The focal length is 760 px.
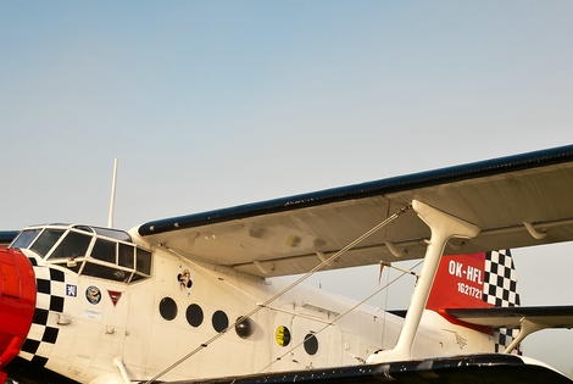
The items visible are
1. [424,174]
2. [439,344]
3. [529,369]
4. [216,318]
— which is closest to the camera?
[529,369]

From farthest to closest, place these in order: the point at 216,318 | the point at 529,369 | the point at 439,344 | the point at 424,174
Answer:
the point at 439,344, the point at 216,318, the point at 424,174, the point at 529,369

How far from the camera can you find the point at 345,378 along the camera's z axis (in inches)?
305

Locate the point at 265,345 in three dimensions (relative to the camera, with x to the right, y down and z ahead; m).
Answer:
(-0.30, 2.11, 10.46)

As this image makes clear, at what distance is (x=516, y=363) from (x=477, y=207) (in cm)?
241

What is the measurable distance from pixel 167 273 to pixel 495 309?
6.41 metres

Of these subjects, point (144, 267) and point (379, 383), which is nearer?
point (379, 383)

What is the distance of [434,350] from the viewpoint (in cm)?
1313

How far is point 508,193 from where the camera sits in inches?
338

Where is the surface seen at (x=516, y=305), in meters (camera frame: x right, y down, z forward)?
(4.50, 2.25, 15.35)

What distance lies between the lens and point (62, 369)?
849cm

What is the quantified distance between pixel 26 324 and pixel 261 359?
345 centimetres

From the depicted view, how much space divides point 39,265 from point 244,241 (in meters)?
2.66

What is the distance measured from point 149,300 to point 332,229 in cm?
248

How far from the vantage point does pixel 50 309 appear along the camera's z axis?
27.4 ft

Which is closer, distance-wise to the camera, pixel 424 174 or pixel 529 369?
pixel 529 369

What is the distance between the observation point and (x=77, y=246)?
886 cm

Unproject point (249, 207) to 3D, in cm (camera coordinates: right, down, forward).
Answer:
(-45, 20, 913)

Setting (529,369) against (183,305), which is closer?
(529,369)

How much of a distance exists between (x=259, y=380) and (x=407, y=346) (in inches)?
70.1

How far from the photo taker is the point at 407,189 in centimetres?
848

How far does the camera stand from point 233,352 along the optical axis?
10062 mm

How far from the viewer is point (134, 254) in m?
9.32
